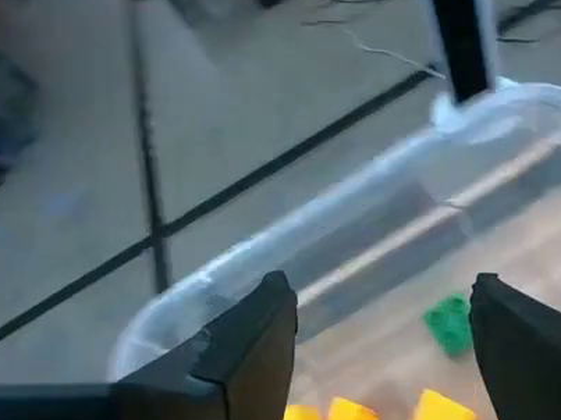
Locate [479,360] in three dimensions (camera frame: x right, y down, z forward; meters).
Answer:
(0.043, 0.033, 0.092)

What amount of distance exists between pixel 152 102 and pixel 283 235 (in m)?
2.398

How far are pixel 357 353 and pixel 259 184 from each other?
1.433 metres

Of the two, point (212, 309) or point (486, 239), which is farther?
point (486, 239)

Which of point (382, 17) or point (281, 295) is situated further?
point (382, 17)

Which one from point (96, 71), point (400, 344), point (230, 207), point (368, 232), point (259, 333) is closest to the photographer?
point (259, 333)

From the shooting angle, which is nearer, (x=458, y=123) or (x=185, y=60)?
(x=458, y=123)

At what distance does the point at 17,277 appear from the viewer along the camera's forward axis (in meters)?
2.238

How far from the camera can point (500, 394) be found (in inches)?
3.22

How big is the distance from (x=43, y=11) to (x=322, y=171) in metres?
3.400

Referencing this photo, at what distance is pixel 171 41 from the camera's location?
8.925 ft

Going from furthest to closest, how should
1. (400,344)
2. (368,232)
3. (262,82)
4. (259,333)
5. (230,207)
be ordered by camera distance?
(262,82), (230,207), (400,344), (368,232), (259,333)

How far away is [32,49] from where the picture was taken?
3621 millimetres

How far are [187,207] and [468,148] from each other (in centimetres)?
172.9

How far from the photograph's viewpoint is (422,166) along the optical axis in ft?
0.702

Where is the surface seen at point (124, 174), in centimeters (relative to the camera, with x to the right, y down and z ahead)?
(-71.9, -16.6, 223.1)

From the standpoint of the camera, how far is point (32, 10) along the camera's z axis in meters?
4.042

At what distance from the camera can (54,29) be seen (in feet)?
11.943

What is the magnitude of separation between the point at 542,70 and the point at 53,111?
273.9 cm

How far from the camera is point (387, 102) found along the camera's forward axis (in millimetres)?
1630

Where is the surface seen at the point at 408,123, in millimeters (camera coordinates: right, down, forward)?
(446, -303, 1527)

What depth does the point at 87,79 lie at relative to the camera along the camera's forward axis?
2971mm

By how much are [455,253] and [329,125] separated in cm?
143.1
